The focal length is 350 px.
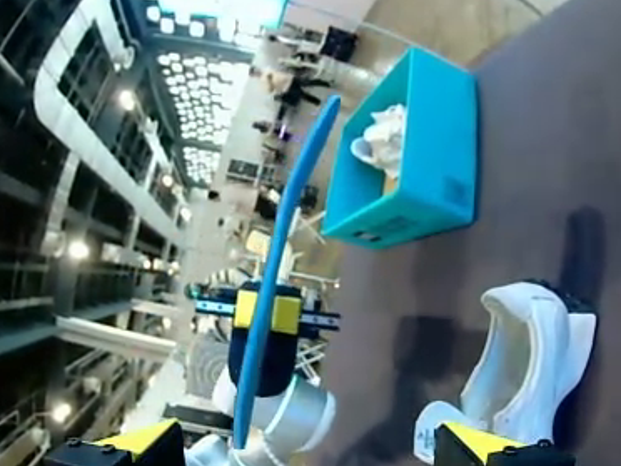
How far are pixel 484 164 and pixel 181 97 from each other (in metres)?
7.86

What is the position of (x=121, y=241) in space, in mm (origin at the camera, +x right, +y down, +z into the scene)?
(-4288, 34, 7198)

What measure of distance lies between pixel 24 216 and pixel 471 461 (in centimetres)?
665.8

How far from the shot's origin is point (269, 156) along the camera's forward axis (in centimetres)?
721.3

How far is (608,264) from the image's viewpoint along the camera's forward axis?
0.858 ft

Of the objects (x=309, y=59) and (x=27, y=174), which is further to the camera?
(x=309, y=59)

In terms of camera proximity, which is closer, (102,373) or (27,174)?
(27,174)

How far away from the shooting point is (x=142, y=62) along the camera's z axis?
6580 millimetres

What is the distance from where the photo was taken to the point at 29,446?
4139 millimetres

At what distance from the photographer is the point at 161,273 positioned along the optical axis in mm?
7292

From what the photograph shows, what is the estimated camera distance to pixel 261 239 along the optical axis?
123.11 inches

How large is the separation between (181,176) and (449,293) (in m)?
8.08

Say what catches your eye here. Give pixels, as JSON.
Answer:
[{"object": "insole", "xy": [274, 246]}]

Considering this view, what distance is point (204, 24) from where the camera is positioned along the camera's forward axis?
5909mm

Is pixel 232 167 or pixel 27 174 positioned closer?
pixel 27 174

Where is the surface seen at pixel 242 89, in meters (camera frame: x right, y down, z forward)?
(-1.389, -3.075, 6.918)

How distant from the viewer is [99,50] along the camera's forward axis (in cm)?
523.9

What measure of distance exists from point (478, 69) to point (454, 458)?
0.69m
